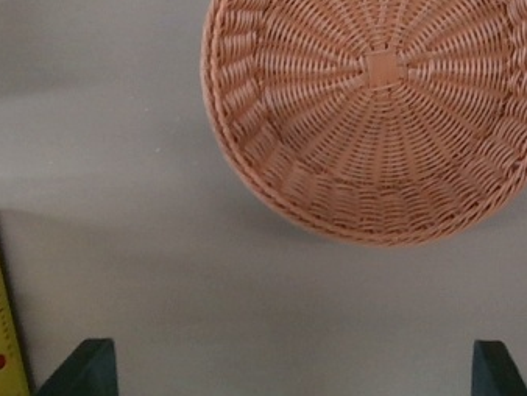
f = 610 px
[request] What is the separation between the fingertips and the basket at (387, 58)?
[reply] Roughly 15.0 inches.
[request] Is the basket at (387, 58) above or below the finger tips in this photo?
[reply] Above.
